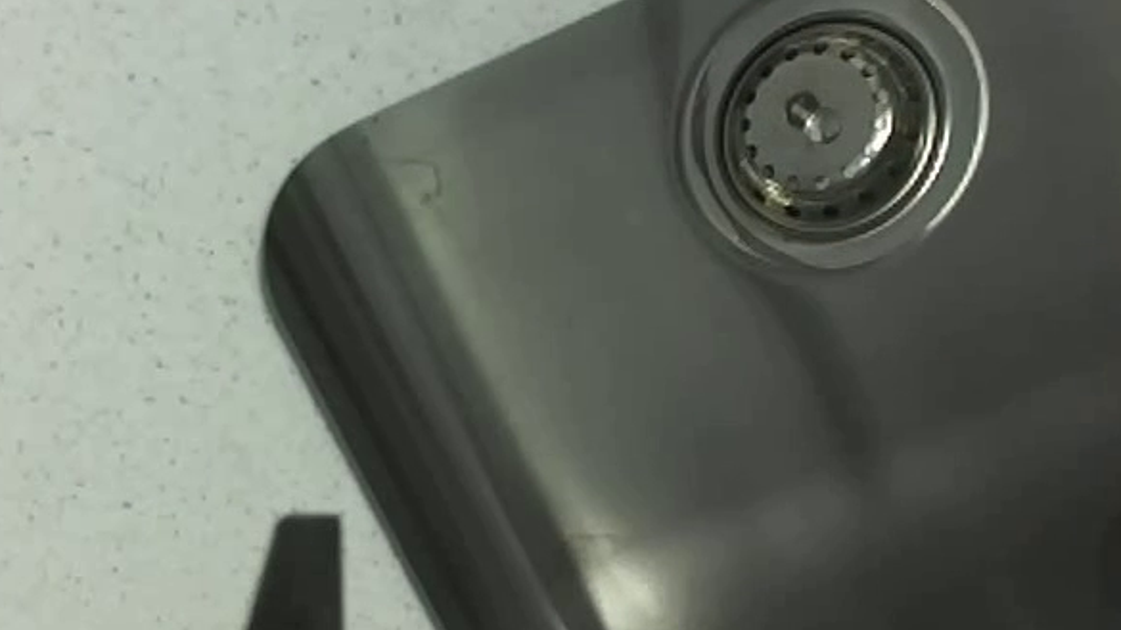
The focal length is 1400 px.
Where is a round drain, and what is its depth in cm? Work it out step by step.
Position in the image: (838, 92)
Endpoints: (683, 121), (983, 121)
Apparent span = 983 - 683 = 300 px
Actual span ~ 11.6 cm
Distance = focal length * actual span / apparent span = 1400 * 11.6 / 300 = 54.1 cm
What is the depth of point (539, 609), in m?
0.576
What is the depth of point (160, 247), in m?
0.391
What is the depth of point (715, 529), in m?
0.597
